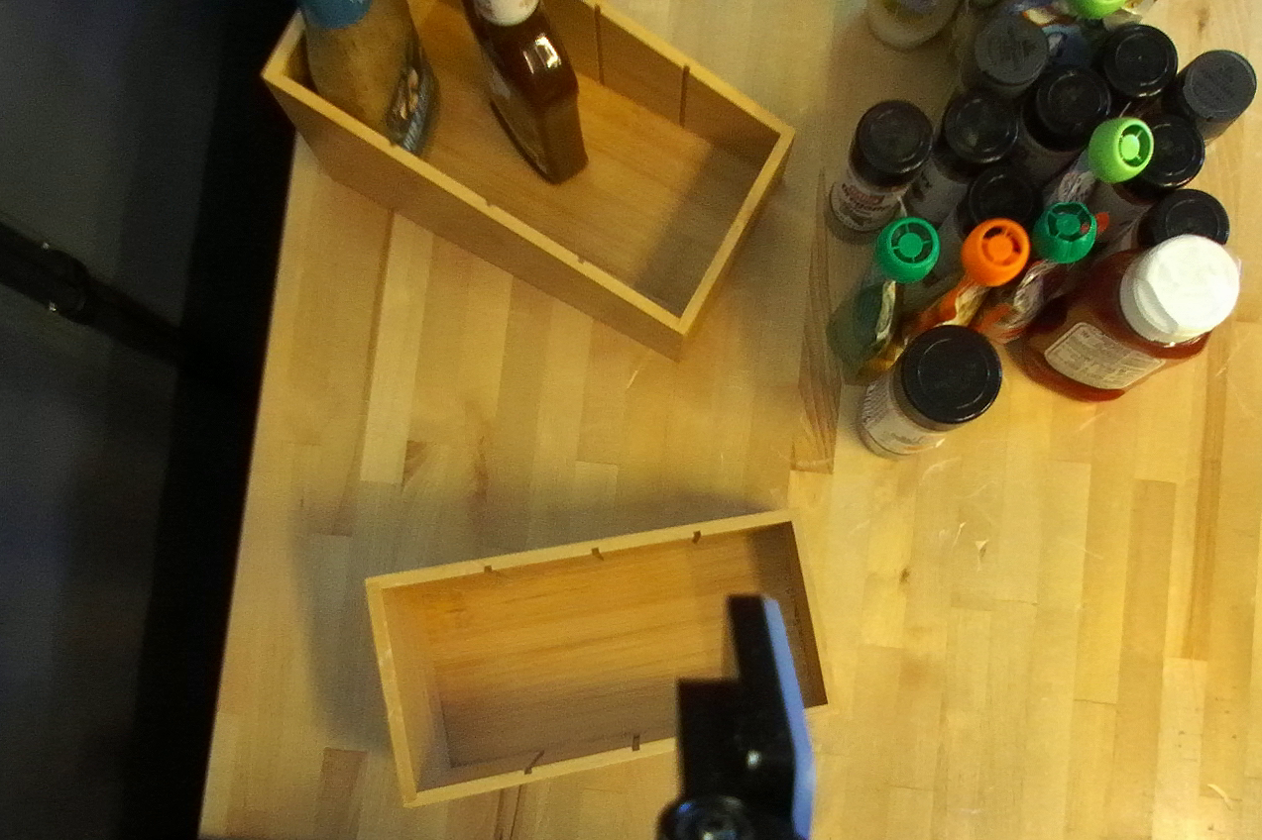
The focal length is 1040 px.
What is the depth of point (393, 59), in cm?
58.2
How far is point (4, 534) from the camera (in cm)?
68.6
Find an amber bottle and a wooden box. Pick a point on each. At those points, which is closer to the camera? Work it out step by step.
Amber bottle: pixel (527, 64), depth ~ 56.6 cm
Wooden box: pixel (540, 644), depth ~ 67.0 cm
Compare the depths: 56.6 < 67.0
Closer: amber bottle
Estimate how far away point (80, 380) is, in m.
0.753
